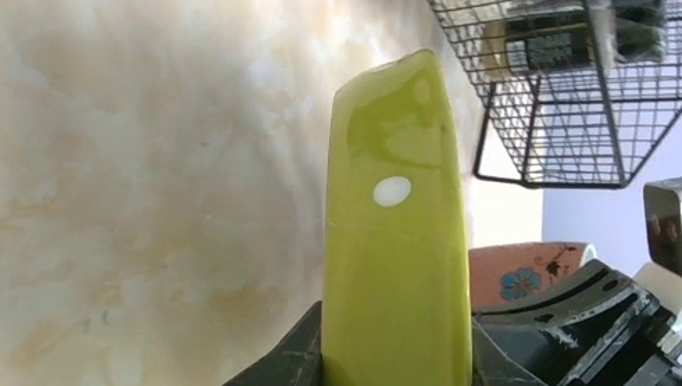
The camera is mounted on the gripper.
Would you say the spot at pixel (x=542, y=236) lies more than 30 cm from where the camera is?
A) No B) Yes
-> B) Yes
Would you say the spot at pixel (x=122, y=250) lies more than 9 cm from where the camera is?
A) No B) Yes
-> B) Yes
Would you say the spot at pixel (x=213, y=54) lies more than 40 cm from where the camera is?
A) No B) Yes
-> A) No
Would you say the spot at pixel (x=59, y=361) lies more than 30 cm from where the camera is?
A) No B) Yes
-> A) No
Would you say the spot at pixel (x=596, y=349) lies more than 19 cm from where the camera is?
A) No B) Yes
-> B) Yes
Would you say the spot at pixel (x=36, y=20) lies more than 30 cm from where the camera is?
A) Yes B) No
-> B) No
